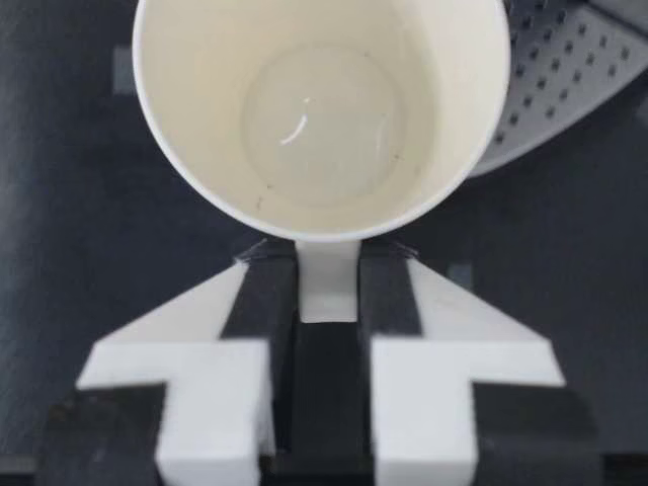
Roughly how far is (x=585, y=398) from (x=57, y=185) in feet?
0.772

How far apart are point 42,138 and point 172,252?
72 millimetres

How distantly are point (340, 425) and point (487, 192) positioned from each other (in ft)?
0.376

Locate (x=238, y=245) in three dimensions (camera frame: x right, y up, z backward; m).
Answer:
(-0.034, 0.003, -0.267)

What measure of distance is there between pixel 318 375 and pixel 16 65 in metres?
0.180

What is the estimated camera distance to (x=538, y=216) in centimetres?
27.2

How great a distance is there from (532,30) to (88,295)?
7.98 inches

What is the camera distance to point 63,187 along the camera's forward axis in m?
0.266

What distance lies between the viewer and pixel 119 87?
27.0 cm

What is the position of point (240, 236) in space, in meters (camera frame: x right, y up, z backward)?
(-0.033, 0.007, -0.267)

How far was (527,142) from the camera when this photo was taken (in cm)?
24.0

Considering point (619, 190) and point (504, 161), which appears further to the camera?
point (619, 190)

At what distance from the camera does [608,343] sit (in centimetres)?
26.9

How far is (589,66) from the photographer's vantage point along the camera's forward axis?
0.797ft

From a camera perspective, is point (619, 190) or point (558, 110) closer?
point (558, 110)

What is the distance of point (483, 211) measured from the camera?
272 millimetres

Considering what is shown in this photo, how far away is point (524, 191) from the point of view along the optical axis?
273mm

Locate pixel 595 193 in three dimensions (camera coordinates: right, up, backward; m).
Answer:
(0.117, 0.025, -0.273)

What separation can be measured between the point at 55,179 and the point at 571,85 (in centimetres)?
20.8

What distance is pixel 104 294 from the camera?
26.3 centimetres
